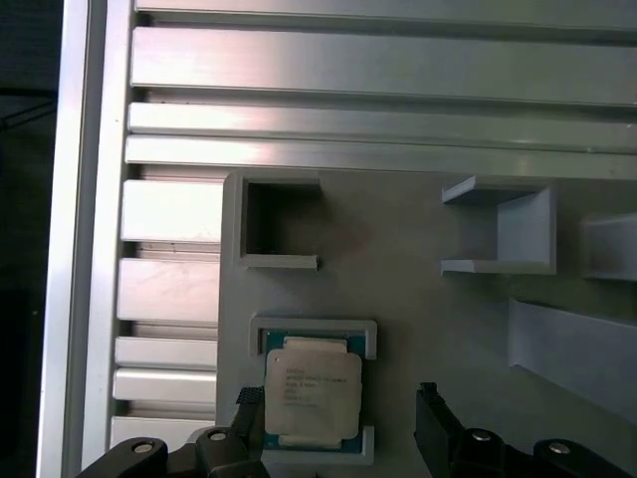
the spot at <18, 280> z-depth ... 105 centimeters
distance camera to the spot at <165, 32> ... 20 centimeters
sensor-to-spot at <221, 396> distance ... 19 centimeters
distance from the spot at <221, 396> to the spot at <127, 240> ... 9 centimeters
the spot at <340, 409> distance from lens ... 18 centimeters
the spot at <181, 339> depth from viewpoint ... 20 centimeters
